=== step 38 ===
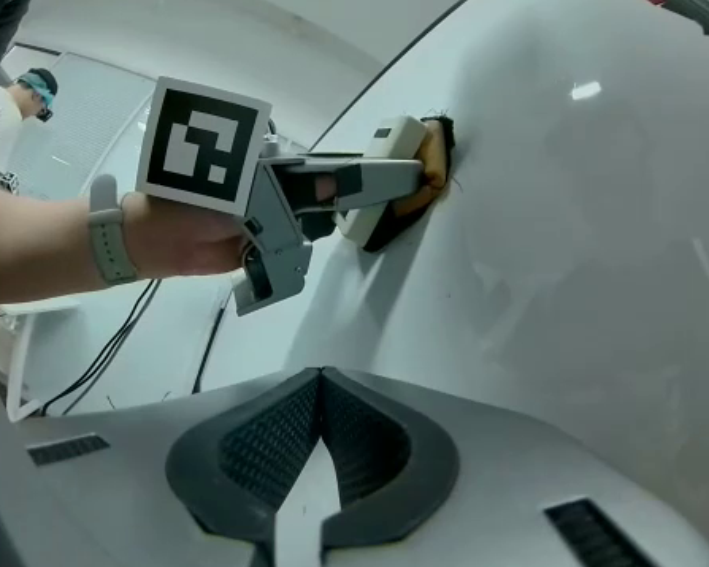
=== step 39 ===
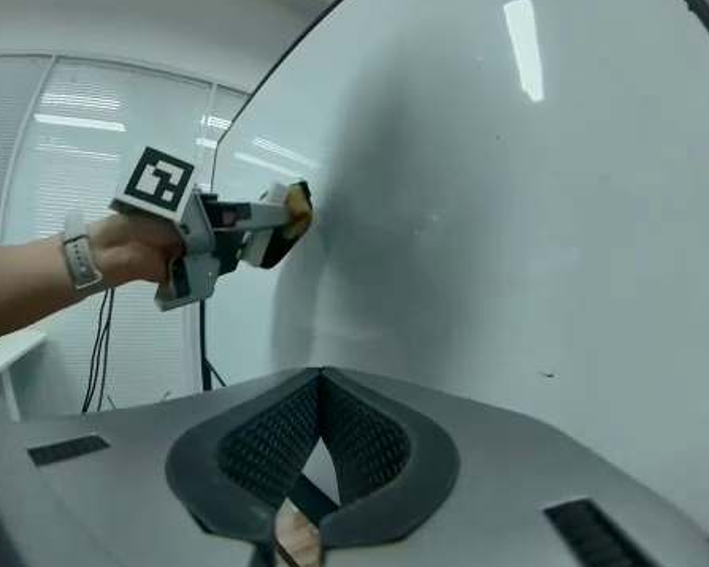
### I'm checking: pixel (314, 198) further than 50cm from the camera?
no

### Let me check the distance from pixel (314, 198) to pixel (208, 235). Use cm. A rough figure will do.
about 17cm

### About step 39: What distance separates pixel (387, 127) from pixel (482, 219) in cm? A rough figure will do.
about 15cm

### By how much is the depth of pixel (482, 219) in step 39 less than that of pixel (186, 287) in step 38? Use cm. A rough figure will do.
91cm

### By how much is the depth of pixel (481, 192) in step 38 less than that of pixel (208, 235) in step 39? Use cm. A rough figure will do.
7cm

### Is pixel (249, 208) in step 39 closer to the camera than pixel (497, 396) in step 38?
no

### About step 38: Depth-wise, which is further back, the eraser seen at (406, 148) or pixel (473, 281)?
the eraser seen at (406, 148)

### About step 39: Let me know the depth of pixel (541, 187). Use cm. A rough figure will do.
about 14cm

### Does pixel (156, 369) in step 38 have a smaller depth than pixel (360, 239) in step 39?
no

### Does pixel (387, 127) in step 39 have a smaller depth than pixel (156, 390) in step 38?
yes

